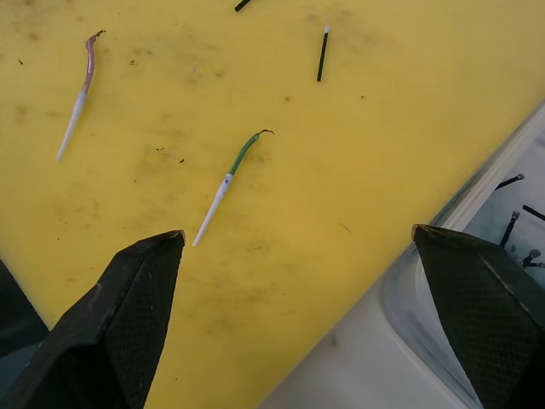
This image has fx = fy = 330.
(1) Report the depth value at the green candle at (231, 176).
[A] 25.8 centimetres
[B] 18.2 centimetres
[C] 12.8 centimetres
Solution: B
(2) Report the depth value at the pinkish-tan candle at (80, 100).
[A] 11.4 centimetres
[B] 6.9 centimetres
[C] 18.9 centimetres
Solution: C
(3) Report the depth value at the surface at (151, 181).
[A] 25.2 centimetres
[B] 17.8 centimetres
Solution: B
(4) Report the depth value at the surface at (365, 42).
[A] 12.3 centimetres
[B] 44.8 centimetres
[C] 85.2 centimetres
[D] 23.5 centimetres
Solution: D
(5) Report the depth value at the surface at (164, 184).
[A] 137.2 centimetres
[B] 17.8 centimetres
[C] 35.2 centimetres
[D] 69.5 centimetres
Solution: B
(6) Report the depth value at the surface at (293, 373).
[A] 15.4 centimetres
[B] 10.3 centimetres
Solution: A
